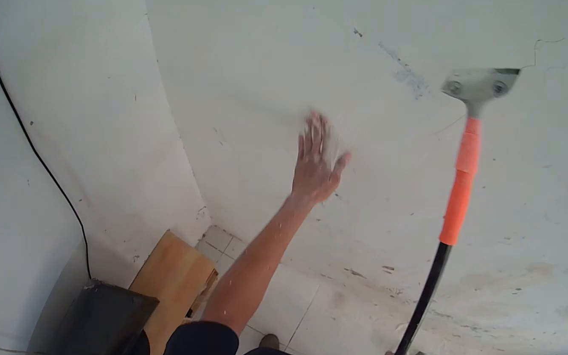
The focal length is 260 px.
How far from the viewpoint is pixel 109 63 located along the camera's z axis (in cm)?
50.4

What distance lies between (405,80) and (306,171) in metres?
0.26

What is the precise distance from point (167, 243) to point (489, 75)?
50.51 inches

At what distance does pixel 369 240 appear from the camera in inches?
31.24

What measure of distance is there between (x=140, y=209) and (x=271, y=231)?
0.71m

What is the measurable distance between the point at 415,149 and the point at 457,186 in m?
0.18

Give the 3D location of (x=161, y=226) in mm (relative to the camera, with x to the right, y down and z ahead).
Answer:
(-575, 216, 1104)

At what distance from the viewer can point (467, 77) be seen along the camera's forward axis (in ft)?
0.83

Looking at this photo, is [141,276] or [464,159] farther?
[141,276]

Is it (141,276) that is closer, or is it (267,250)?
(267,250)

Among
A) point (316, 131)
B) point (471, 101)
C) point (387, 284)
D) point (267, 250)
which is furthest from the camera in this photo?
point (387, 284)

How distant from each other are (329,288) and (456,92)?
4.454 feet

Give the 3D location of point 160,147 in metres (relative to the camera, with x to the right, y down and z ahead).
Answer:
(-0.442, -0.109, 0.855)

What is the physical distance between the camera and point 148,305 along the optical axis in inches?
35.15

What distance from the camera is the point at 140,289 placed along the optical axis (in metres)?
0.99

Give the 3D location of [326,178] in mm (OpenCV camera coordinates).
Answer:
(82, 2, 499)

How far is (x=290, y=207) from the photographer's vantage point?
0.47 meters

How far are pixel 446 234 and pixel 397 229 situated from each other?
393mm

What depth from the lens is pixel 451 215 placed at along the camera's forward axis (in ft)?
0.95

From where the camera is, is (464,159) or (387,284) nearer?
(464,159)

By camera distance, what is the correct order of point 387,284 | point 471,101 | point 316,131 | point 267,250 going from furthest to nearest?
point 387,284
point 316,131
point 267,250
point 471,101

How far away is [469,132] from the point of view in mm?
259

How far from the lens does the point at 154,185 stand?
0.93 m
